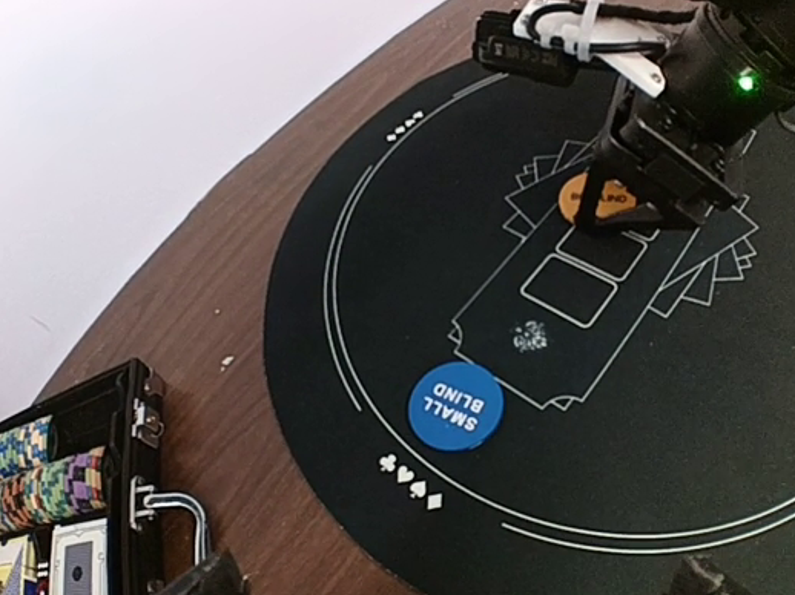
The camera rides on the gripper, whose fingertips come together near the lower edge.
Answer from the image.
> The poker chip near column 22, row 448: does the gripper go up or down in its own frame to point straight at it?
down
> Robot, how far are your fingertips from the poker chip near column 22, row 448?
36 cm
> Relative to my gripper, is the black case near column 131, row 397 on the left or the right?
left
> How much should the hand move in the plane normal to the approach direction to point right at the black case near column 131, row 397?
left by 20 cm / down by 7 cm
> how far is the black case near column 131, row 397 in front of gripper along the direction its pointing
17 cm
